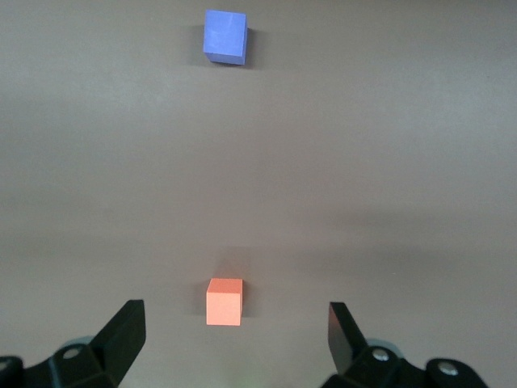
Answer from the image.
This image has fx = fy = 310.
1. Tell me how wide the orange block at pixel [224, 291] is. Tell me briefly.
It's about 6.2 centimeters across.
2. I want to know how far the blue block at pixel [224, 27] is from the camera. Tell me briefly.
Maybe 46.2 centimeters.
